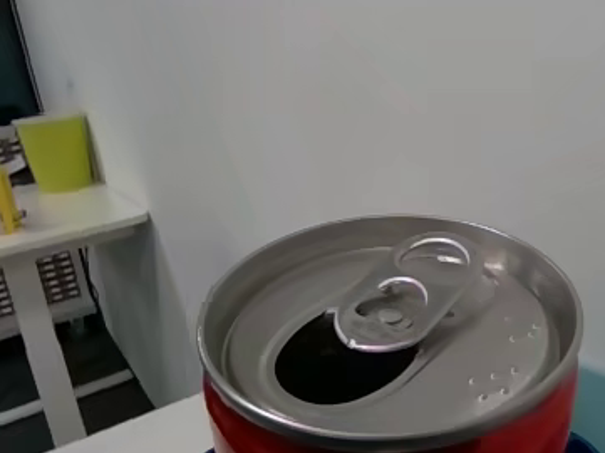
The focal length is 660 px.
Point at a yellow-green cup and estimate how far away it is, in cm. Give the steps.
Pixel: (57, 150)
Endpoints: (50, 118), (66, 192)
Apparent size = √((66 − 50)² + (192 − 118)²) = 76 px
Actual size ≈ 22.1 cm
Depth = focal length × actual size ÷ apparent size = 660 × 22.1 ÷ 76 = 191.9 cm
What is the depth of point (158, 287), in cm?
152.9
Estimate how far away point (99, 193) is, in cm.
186.5
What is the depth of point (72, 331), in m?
2.676
